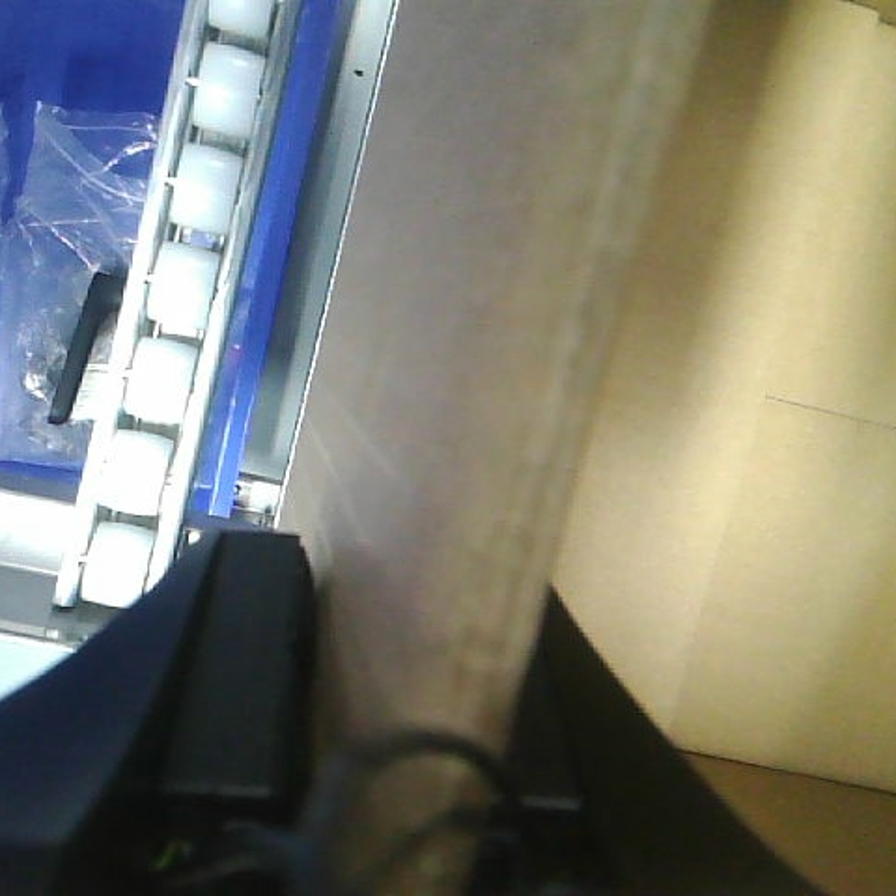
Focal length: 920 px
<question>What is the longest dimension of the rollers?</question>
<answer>Best guess, 33 mm.</answer>
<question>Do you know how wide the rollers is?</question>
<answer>Maybe 23 mm.</answer>
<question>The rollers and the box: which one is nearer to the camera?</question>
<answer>The box.</answer>
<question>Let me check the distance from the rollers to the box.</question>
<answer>It's about 285 mm.</answer>
